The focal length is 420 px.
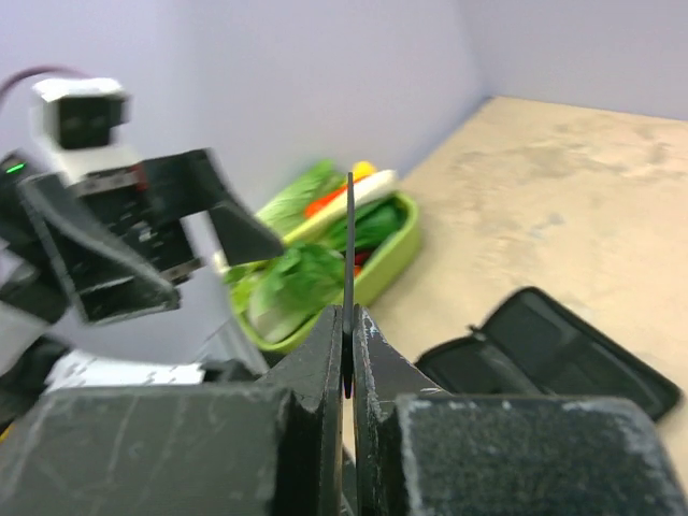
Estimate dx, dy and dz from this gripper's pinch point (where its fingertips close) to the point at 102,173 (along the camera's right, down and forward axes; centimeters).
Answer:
(-18.1, -8.4, 15.7)

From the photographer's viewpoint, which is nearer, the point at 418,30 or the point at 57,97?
the point at 57,97

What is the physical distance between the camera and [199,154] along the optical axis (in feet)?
1.133

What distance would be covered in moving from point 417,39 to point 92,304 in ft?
2.598

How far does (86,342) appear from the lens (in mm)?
763

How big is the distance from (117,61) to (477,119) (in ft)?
2.253

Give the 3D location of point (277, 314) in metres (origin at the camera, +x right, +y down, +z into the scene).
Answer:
(-0.113, 0.075, 0.639)

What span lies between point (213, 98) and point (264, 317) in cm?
37.6

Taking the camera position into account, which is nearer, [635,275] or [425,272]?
[635,275]

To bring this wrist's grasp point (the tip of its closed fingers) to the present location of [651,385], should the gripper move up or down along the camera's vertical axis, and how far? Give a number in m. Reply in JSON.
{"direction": "down", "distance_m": 0.106}

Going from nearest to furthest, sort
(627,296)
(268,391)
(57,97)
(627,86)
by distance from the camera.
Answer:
(268,391)
(57,97)
(627,296)
(627,86)

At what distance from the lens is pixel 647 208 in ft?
1.876

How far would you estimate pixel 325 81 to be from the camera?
2.559 feet

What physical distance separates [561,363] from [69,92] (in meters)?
0.533

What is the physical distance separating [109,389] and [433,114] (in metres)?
0.970

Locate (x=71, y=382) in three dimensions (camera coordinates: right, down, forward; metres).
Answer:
(-0.361, 0.151, 0.536)

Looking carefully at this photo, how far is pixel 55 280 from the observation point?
0.368 metres

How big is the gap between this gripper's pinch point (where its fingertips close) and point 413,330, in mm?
508

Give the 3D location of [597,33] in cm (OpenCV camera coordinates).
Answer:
(38.2, -36.1, 65.2)

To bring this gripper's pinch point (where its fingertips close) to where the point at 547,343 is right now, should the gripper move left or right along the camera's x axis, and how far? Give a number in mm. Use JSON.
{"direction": "right", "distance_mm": 240}

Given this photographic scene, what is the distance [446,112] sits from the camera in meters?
0.937

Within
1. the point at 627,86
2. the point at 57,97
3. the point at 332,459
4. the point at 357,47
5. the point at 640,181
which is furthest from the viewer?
the point at 357,47

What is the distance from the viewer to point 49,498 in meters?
0.029

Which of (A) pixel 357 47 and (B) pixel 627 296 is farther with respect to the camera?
(A) pixel 357 47

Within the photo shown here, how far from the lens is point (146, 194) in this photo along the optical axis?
0.322 m

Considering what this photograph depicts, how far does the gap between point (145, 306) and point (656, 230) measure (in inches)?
23.68

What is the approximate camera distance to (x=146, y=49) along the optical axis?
632 mm
